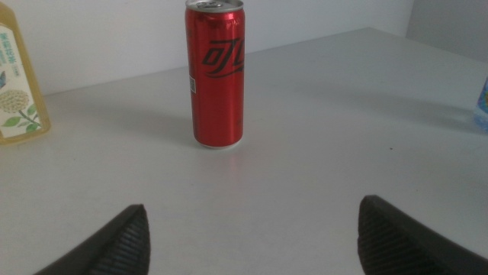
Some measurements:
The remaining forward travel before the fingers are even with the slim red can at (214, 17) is 20.6 centimeters.
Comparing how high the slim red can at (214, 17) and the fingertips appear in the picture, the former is higher.
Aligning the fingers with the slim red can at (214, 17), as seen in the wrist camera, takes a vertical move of 6.2 centimeters up.
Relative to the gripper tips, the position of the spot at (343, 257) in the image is lower.
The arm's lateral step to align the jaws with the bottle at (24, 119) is 25.6 centimeters to the left.
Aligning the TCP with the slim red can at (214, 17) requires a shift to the left.
